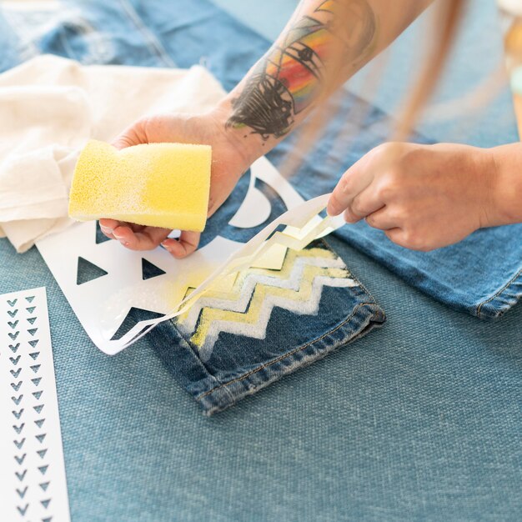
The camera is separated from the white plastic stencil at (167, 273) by 69.8 cm.
